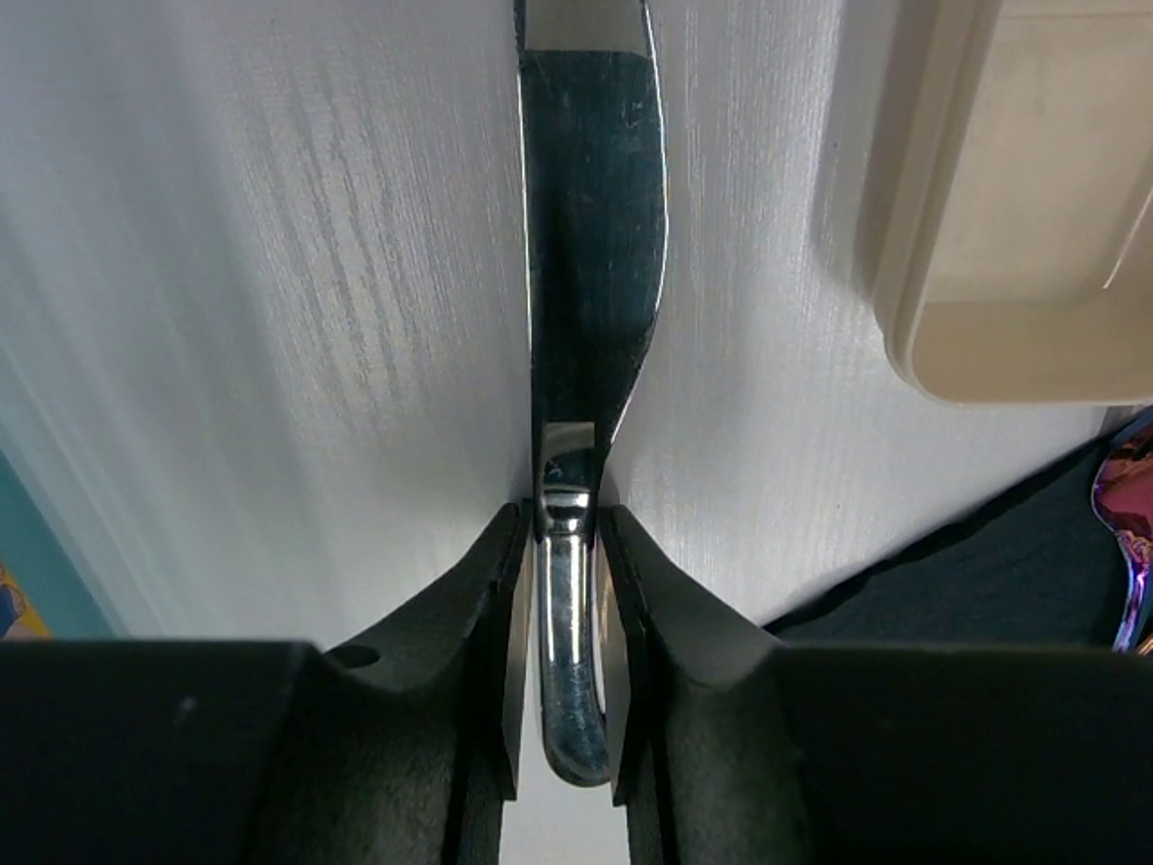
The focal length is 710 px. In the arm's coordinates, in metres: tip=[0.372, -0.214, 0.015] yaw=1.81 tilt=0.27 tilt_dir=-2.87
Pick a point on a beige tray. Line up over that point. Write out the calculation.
Beige tray: pixel (1015, 287)
Going straight down, the gripper lands at: (562, 523)
Gap right in the image: about 0.075 m
Gap up in the image: about 0.055 m
Image right, in the arm's axes = (cos(yaw), sin(yaw)) = (cos(1.81), sin(1.81)) = (-0.237, 0.972)
Image up, in the arm's axes = (-sin(yaw), cos(yaw)) = (-0.972, -0.237)
Move = gap right * image right + gap up * image up = 0.075 * (-0.237, 0.972) + 0.055 * (-0.972, -0.237) = (-0.071, 0.060) m
Target = tip + move = (0.372, -0.214) + (-0.071, 0.060) = (0.301, -0.154) m
Distance to move = sqrt((-0.071)^2 + 0.060^2) = 0.093 m
Lined up before the move (within 0.02 m)? 0.093 >= 0.02, so no
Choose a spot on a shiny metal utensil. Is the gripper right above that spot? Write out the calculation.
Shiny metal utensil: pixel (590, 98)
Going straight down, the gripper lands at: (562, 523)
Gap right in the image: about 0.005 m
Gap up in the image: about 0.082 m
Image right, in the arm's axes = (cos(yaw), sin(yaw)) = (cos(1.81), sin(1.81)) = (-0.237, 0.972)
Image up, in the arm's axes = (-sin(yaw), cos(yaw)) = (-0.972, -0.237)
Move = gap right * image right + gap up * image up = 0.005 * (-0.237, 0.972) + 0.082 * (-0.972, -0.237) = (-0.081, -0.015) m
Target = tip + move = (0.372, -0.214) + (-0.081, -0.015) = (0.291, -0.229) m
Distance to move = sqrt((-0.081)^2 + (-0.015)^2) = 0.082 m
Lined up (within 0.02 m)? 0.082 >= 0.02, so no
